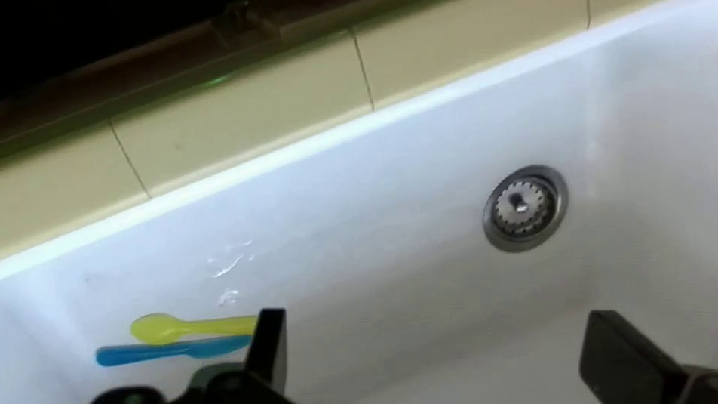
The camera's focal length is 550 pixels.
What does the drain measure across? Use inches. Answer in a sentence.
I'd estimate 4.3 inches.
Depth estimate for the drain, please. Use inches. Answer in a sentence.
That's 25.6 inches.
